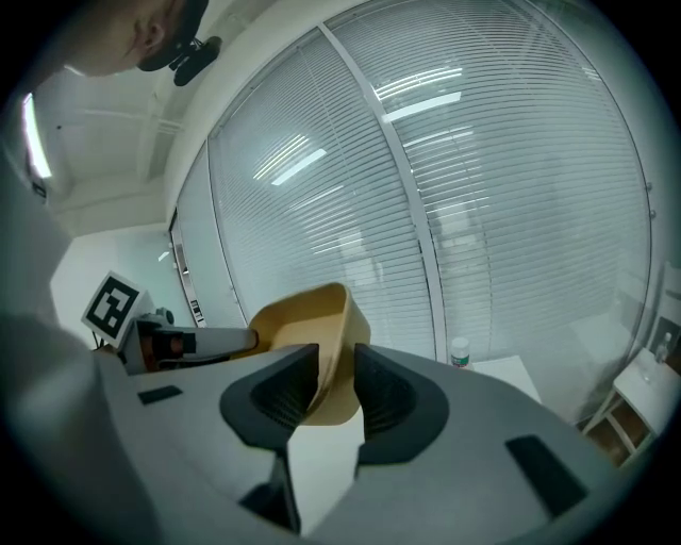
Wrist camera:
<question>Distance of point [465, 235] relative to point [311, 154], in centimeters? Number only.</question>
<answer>57.7</answer>
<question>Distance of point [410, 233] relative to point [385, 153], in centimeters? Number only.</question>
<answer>25.4</answer>
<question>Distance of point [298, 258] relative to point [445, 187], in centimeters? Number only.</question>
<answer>56.2</answer>
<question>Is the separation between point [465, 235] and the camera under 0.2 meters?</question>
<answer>nope</answer>
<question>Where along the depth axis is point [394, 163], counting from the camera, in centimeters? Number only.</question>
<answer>41.1</answer>
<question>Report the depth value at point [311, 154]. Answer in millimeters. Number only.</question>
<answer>516</answer>
